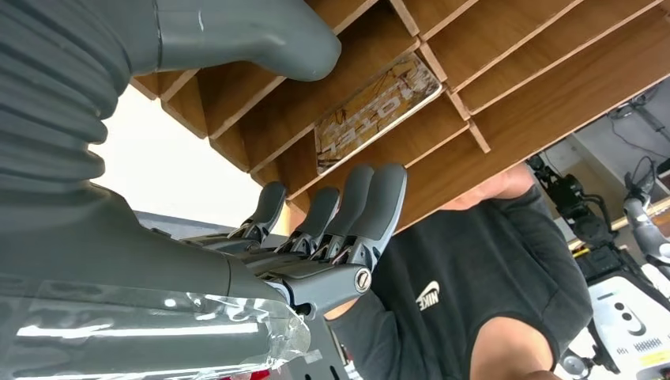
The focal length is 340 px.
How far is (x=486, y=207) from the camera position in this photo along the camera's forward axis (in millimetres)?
698

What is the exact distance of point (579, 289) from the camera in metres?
0.615

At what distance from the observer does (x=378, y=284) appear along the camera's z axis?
656 millimetres

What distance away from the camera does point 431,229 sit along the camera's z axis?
68.0 centimetres

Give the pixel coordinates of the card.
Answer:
(378, 113)
